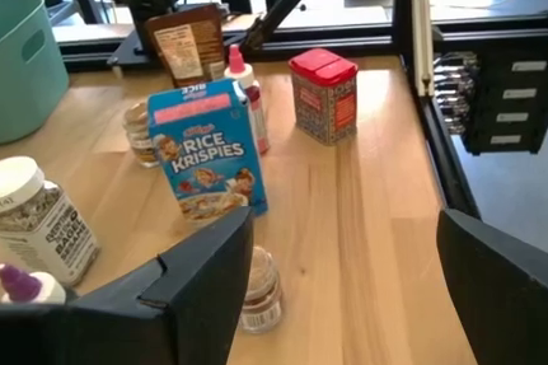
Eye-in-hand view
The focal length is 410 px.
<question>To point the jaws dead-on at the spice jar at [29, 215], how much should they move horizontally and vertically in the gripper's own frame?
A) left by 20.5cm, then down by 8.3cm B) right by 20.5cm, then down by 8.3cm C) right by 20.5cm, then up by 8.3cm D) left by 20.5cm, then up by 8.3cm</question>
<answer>A</answer>
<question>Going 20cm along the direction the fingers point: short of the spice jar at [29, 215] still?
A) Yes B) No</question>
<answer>B</answer>
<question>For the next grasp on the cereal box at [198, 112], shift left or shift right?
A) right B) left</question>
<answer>B</answer>
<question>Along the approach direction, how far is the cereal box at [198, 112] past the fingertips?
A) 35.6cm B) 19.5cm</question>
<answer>B</answer>
